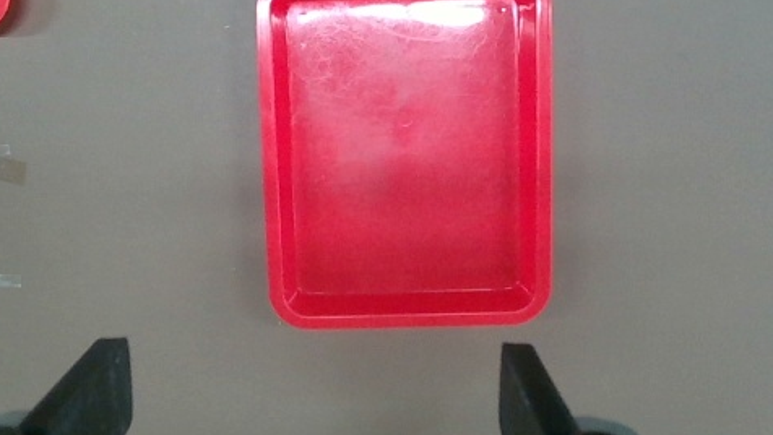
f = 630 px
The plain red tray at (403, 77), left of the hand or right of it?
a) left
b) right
b
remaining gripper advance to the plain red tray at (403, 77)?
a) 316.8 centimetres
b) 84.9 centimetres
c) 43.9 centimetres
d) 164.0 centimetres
c
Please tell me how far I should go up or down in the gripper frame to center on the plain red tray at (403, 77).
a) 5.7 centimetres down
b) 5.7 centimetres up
b
